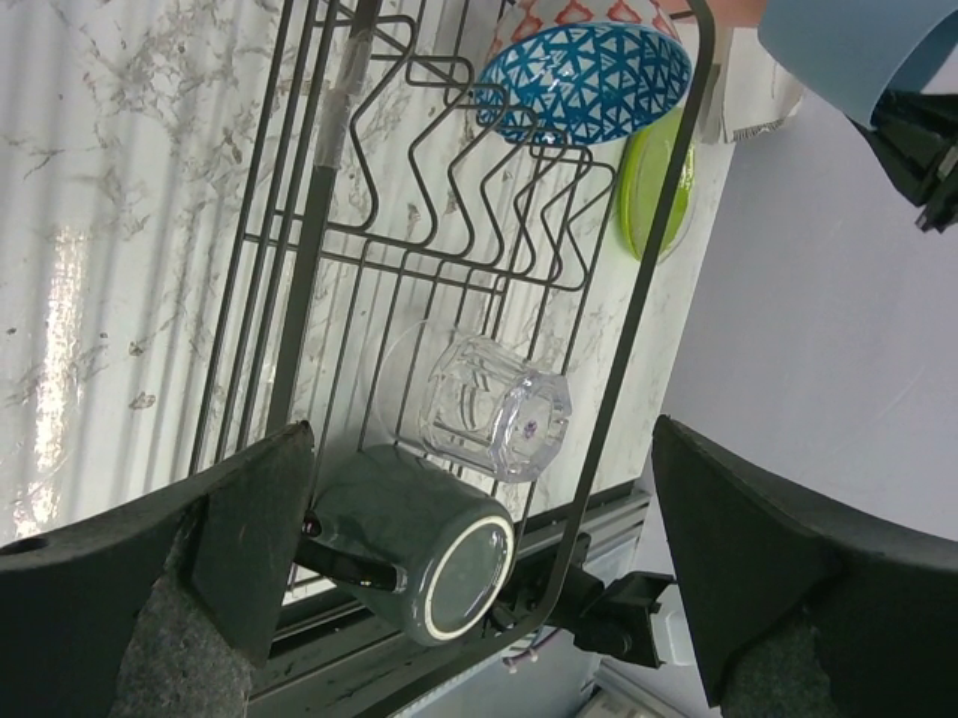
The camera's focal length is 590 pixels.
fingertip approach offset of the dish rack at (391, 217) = 0.21 m
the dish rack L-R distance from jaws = 0.05 m to the left
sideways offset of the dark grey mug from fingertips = 0.05 m to the left
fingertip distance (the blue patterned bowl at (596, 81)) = 0.29 m
